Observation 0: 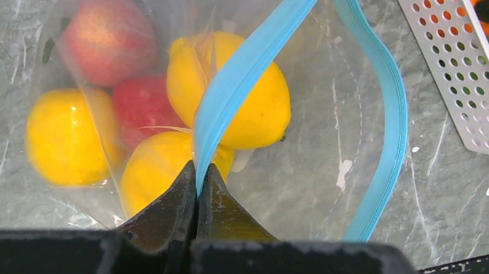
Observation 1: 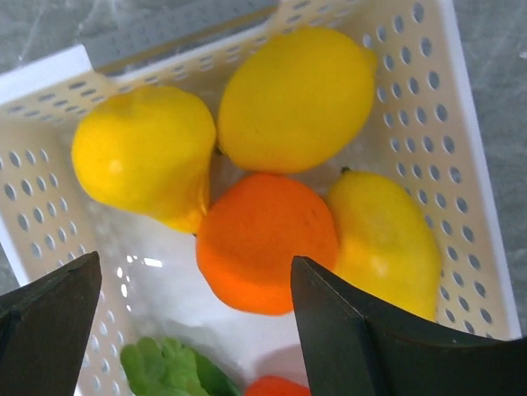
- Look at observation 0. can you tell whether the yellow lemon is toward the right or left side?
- left
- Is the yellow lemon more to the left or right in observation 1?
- left
